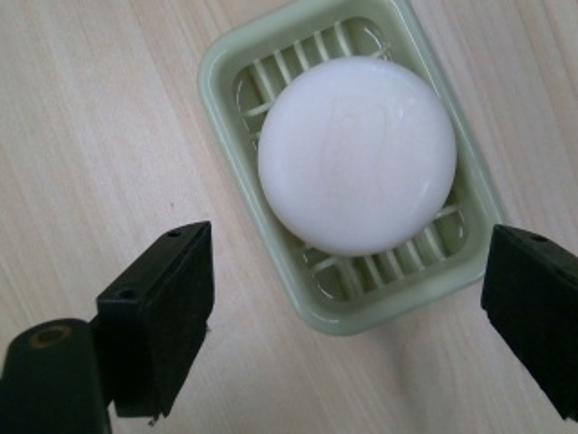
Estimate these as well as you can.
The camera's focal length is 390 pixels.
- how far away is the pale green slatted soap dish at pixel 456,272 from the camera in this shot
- Roughly 14.5 cm
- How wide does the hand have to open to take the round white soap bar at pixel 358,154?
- Roughly 6.3 cm
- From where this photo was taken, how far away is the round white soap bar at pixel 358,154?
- Roughly 12.1 cm
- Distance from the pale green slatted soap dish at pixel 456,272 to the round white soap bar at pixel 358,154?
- Roughly 6.1 cm
